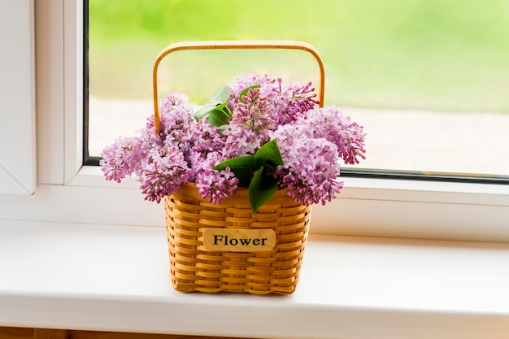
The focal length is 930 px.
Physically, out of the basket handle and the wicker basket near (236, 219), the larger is the wicker basket.
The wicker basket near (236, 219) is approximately 13.8 centimeters in width.
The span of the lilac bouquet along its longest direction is 24.4 centimeters.
